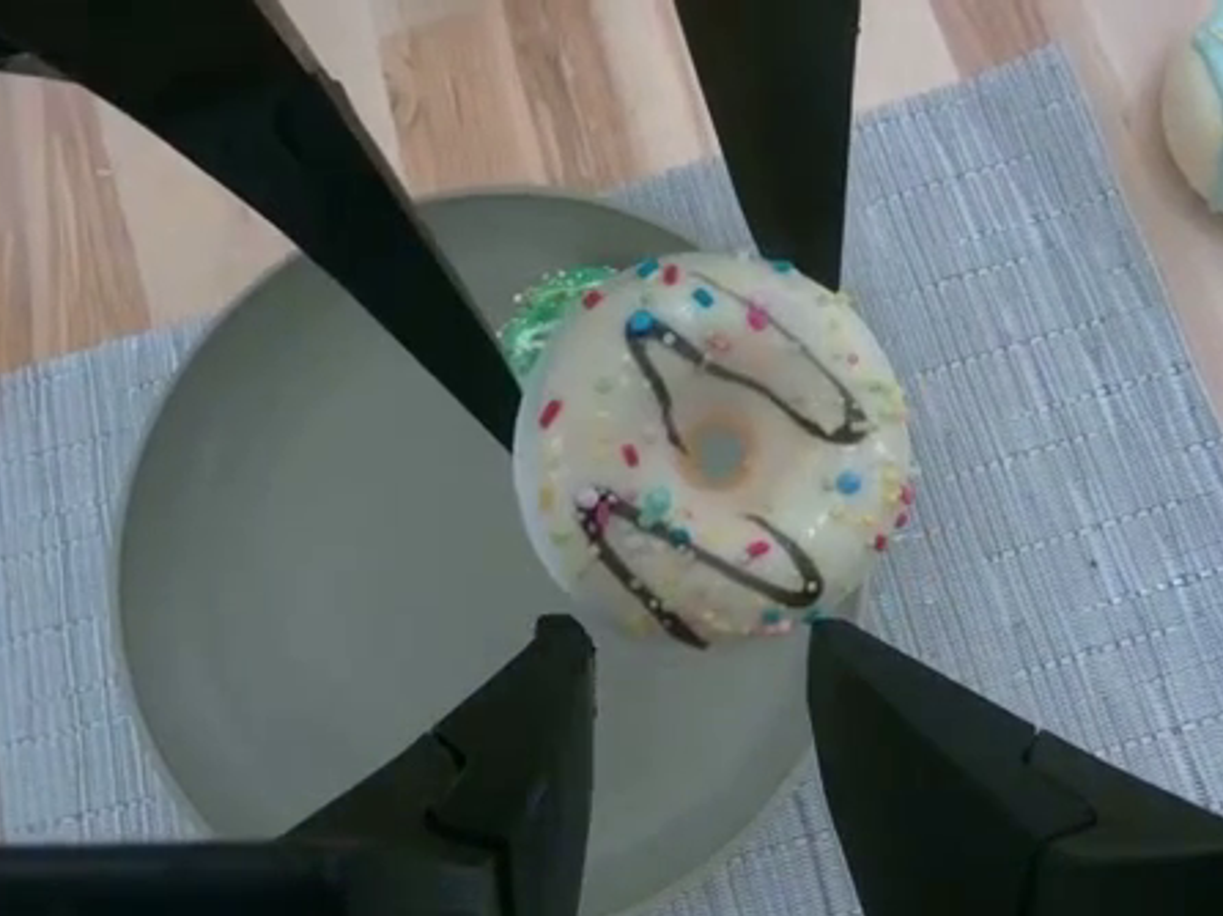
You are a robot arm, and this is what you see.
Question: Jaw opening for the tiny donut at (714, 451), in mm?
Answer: I'd say 47 mm.

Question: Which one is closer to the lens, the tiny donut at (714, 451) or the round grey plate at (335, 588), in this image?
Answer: The tiny donut is the nearer one.

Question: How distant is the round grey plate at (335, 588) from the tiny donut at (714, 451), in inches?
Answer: About 6.9 in, straight-line.

